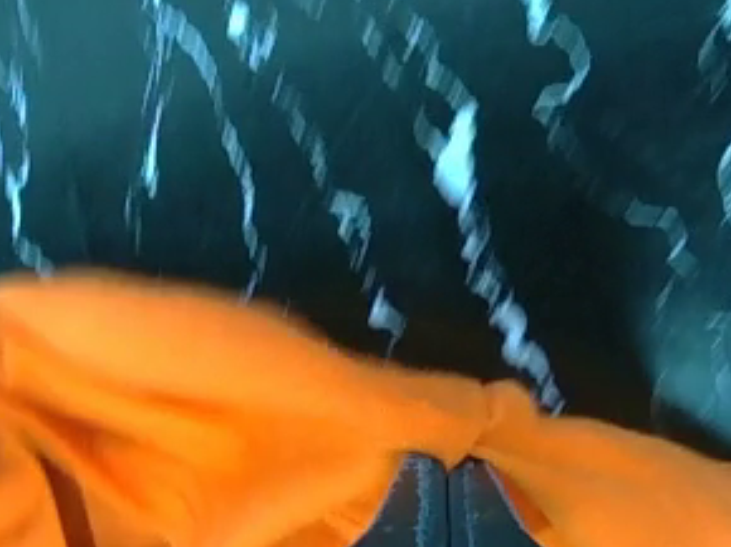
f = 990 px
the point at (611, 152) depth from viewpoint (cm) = 30.0
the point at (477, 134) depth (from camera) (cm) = 31.0
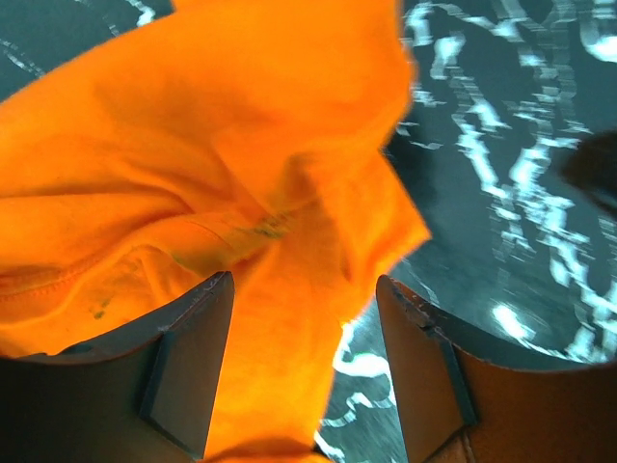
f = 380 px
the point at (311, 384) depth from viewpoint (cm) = 19.6
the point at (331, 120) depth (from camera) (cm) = 15.1
